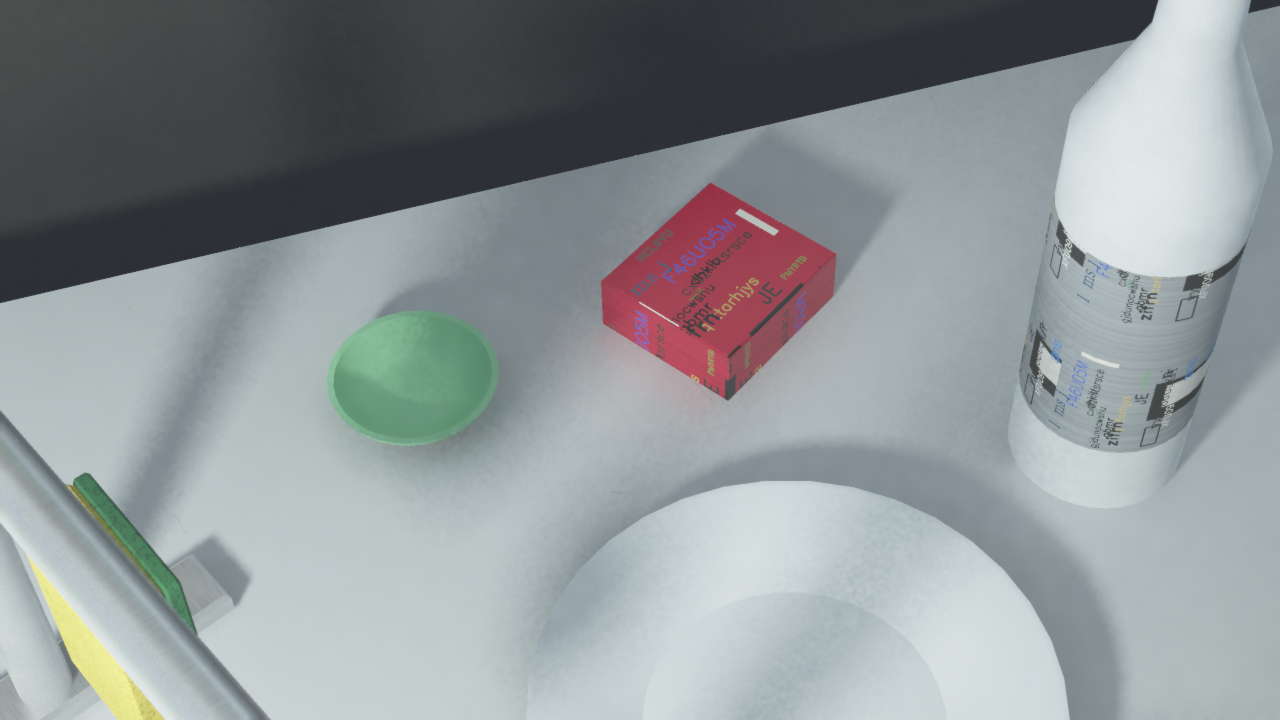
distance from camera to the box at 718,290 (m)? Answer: 0.938
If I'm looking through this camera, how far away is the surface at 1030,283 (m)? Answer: 0.980
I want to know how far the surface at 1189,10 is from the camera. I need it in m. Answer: 0.712
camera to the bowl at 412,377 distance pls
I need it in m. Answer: 0.943
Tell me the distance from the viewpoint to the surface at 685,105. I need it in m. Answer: 1.173
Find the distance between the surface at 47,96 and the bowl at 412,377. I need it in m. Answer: 0.254
